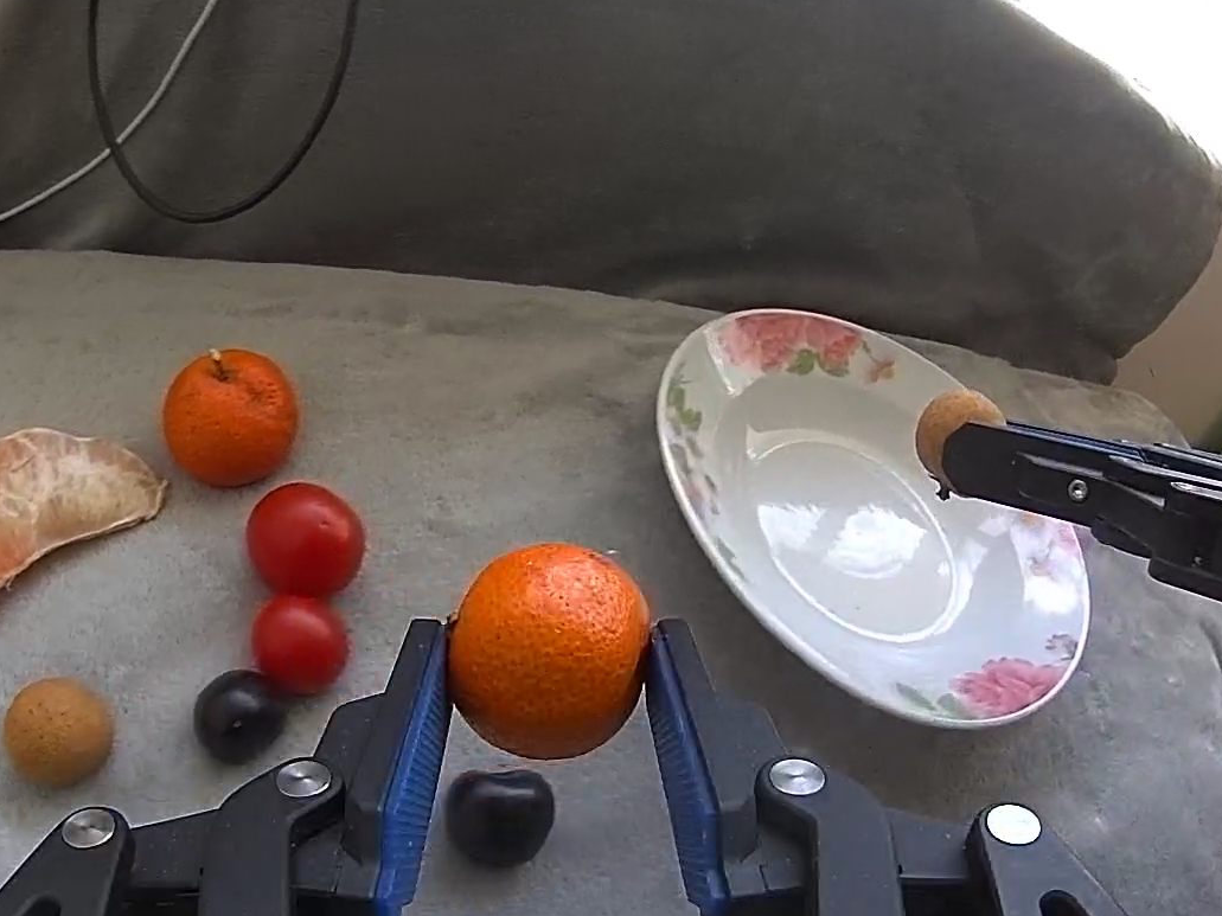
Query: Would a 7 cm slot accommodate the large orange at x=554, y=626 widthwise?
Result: yes
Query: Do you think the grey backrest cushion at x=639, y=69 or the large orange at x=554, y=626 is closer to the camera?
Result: large orange
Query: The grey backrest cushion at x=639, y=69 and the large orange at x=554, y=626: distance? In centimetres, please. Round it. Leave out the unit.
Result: 24
